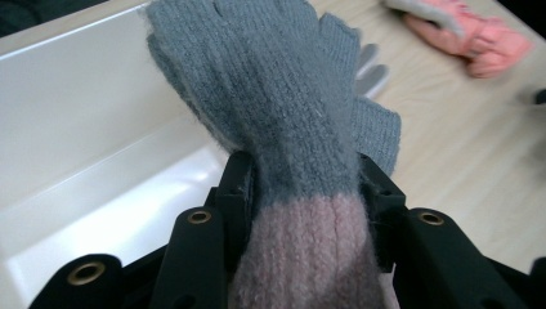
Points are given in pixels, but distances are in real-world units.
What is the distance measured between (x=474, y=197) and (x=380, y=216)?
0.331 meters

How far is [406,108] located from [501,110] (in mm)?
146

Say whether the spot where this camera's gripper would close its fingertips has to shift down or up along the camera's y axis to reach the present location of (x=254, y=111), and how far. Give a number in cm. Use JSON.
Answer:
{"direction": "up", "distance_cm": 2.1}

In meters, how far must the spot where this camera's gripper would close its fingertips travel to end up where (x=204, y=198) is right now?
0.198

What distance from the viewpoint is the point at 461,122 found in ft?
1.216

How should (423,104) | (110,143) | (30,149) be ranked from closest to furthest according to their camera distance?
(30,149)
(110,143)
(423,104)

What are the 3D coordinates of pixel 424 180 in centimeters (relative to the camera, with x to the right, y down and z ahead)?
(17.9, 3.1, 33.1)

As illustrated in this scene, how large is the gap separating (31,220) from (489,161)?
0.516m

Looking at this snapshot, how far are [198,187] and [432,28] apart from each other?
392mm

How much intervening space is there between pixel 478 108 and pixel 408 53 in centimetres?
12.3

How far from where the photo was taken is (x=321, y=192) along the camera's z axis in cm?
7.7

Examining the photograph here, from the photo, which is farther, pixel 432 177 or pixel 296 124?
pixel 432 177

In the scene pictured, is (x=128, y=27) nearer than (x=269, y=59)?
No

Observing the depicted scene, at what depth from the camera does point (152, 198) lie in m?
0.284

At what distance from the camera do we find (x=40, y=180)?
0.266 m

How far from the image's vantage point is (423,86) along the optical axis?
1.267 ft

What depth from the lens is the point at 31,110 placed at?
0.704 feet

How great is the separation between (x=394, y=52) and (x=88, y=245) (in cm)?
44.5

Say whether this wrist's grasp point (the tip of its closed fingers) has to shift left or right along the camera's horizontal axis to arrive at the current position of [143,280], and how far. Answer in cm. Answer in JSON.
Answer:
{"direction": "left", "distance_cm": 3.9}

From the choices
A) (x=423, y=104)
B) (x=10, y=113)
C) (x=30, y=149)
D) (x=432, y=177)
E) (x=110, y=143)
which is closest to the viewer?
(x=10, y=113)

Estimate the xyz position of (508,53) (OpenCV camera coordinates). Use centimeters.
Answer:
(31.5, -13.6, 37.3)

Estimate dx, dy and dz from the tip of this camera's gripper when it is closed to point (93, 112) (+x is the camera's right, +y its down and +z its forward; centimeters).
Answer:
(-17.2, -4.5, 13.7)

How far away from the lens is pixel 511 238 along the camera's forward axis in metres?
0.316

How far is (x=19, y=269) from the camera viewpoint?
248 mm

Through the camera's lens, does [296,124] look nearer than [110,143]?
Yes

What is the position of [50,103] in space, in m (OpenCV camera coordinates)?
(-0.177, -0.041, 0.221)

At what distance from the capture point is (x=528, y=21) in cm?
51.1
